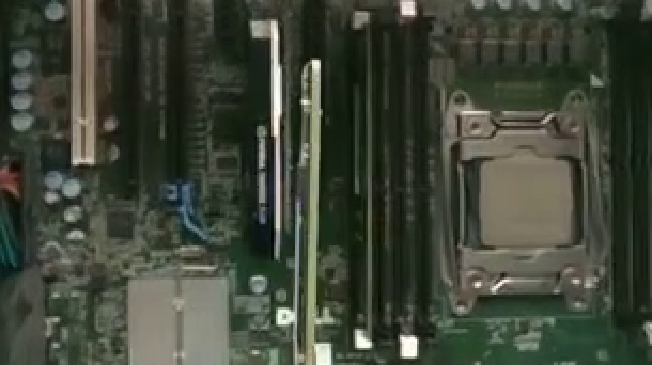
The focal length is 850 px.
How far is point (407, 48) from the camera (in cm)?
38.2
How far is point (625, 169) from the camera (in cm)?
39.5
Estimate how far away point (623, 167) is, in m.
0.40
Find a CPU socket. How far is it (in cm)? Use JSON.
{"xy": [520, 178], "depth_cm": 38.4}
